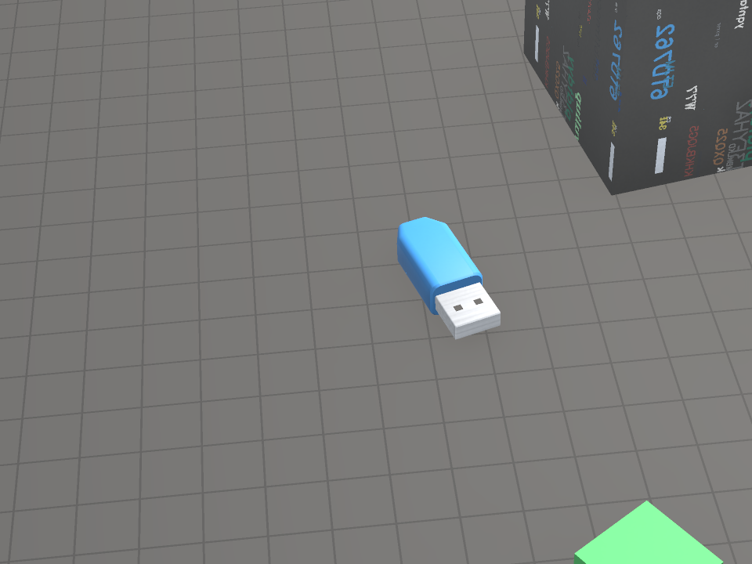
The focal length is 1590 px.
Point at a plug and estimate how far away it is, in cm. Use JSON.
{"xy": [446, 276], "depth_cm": 38.5}
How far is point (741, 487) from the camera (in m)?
0.35
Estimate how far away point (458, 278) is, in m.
0.39
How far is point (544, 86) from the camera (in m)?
0.46
